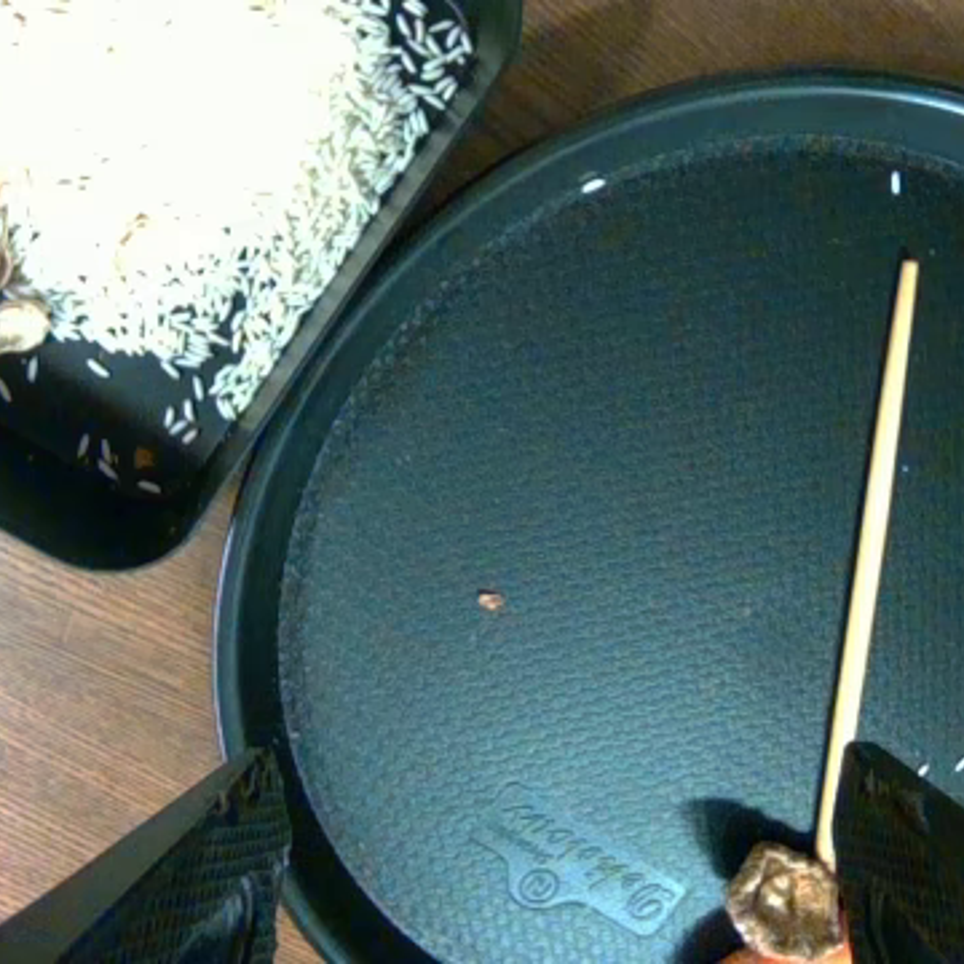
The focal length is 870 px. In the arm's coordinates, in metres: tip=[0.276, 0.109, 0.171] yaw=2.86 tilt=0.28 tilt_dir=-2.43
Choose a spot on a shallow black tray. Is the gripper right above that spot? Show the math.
Shallow black tray: pixel (569, 437)
Spot straight below the gripper: (476, 463)
Offset right in the image ≈ 0.029 m
Offset up in the image ≈ 0.007 m
Image right, in the arm's axes = (cos(yaw), sin(yaw)) = (cos(2.86), sin(2.86)) = (-0.961, 0.278)
Image up, in the arm's axes = (-sin(yaw), cos(yaw)) = (-0.278, -0.961)
Move = offset right × image right + offset up × image up = 0.029 × (-0.961, 0.278) + 0.007 × (-0.278, -0.961) = (-0.030, 0.001) m
New position = tip + move = (0.276, 0.109) + (-0.030, 0.001) = (0.246, 0.110) m
Length of the move = √((-0.030)² + 0.001²) = 0.030 m
Lined up (within 0.02 m)? 0.030 ≥ 0.02, so no
